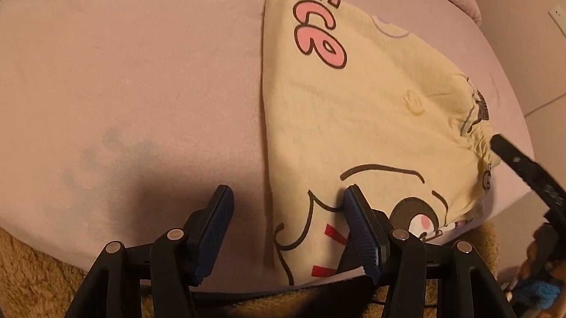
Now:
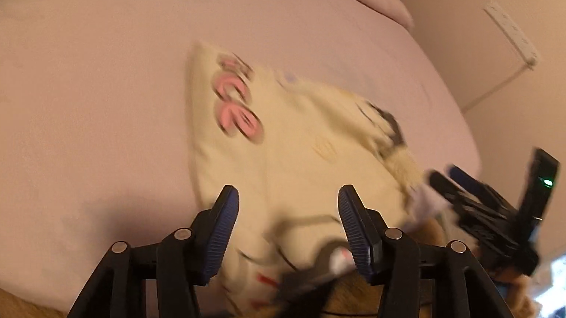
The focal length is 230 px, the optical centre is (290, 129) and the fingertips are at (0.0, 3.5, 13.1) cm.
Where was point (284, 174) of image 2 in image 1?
[364, 117]
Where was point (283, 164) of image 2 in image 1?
[364, 105]
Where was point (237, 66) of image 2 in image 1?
out of view
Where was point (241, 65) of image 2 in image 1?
out of view
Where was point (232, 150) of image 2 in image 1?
[309, 76]
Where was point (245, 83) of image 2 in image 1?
[331, 14]
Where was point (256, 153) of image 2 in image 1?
[336, 85]
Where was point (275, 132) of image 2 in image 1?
[359, 69]
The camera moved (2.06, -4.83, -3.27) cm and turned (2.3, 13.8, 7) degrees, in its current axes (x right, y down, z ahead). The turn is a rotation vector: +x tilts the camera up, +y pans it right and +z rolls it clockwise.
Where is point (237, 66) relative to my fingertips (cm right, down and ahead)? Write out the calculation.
Same point in image 1: out of view, so can't triangulate
Estimated depth ≈ 22.8 cm
Right of the camera ≈ -5.5 cm
Down from the camera ≈ -6.6 cm
Offset = (right, down, depth) − fingertips = (-5.5, -6.6, 22.8) − (0.0, 3.5, 13.1) = (-5.5, -10.1, 9.7) cm
Between the fingers? no
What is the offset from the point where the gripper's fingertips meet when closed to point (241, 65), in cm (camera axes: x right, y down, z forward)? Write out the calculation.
Same point in image 1: out of view, so can't triangulate
Estimated depth ≈ 23.2 cm
Right of the camera ≈ -5.2 cm
Down from the camera ≈ -6.7 cm
Offset = (right, down, depth) − fingertips = (-5.2, -6.7, 23.2) − (0.0, 3.5, 13.1) = (-5.2, -10.2, 10.1) cm
Between the fingers? no
